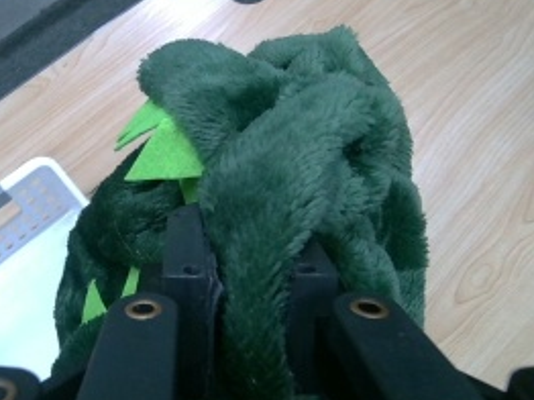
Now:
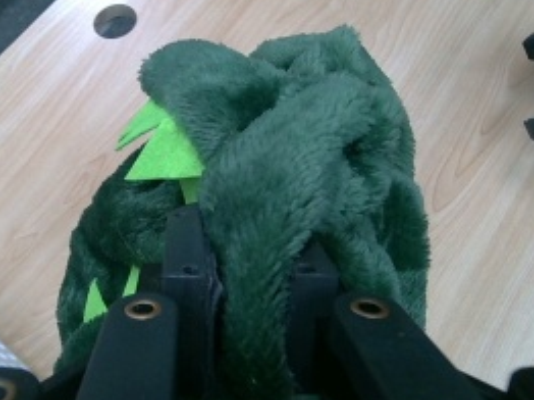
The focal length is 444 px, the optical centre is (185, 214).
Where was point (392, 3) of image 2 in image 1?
[523, 9]
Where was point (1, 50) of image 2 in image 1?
[95, 24]
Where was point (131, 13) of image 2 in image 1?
out of view
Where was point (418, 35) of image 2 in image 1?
out of view
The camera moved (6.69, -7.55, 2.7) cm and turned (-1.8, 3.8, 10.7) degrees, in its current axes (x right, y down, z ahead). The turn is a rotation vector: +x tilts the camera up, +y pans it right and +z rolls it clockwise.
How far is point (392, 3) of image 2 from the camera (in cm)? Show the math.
Same point in image 1: (523, 9)
Lens distortion: small
Without the rotation = (523, 9) rotated by (1.8, -3.8, -10.7) degrees = (441, -54)
Shift in y = -54 - 3 = -57 px
Pixels from centre = -54 - 214 = -268 px
Depth = (focal length * move down - pixels from centre * move ahead) / shift = (444 * (-7.55) - (-268) * 2.7) / (-57) = (-3352.2 - (-723.6)) / (-57) = -2628.6 / (-57) = 46.1 cm
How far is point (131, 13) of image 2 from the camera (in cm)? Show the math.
Same point in image 1: out of view, so can't triangulate
Estimated depth ≈ 49.1 cm
